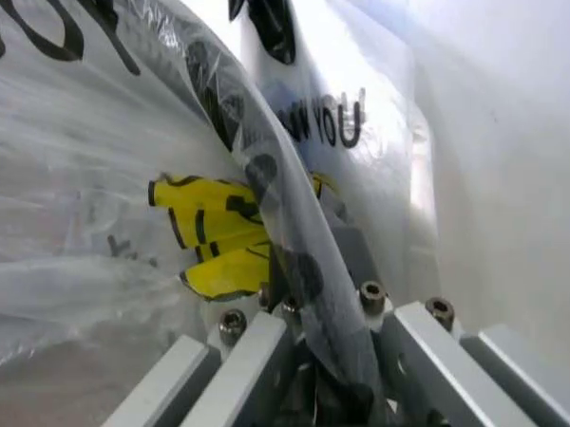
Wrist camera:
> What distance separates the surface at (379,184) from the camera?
27.4cm
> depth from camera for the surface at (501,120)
29.6cm
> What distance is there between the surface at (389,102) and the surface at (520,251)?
19.6cm
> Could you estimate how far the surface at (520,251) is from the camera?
32.5cm
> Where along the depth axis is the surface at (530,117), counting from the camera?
28.5cm
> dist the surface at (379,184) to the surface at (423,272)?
7.1cm
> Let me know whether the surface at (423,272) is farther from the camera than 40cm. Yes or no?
No
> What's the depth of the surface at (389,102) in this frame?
26.5cm
